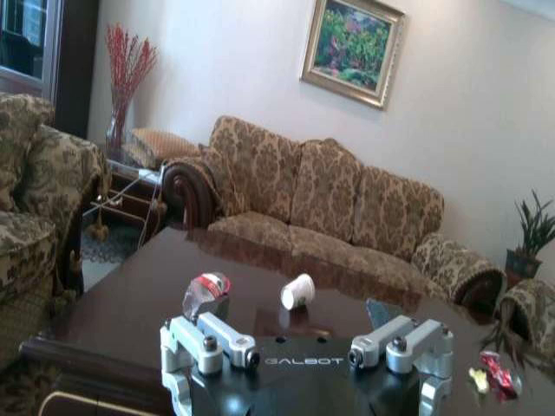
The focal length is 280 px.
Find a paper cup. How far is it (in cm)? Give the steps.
Position in the image: (297, 294)
Endpoints: (282, 304), (313, 283)
Size in pixels = sqrt((313 - 282)^2 + (304 - 283)^2) = 37 px
Actual size: about 11.3 cm
Depth = focal length * actual size / size in pixels = 280 * 11.3 / 37 = 85.5 cm
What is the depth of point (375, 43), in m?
2.53
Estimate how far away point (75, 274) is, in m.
1.31
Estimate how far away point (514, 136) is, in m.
2.69
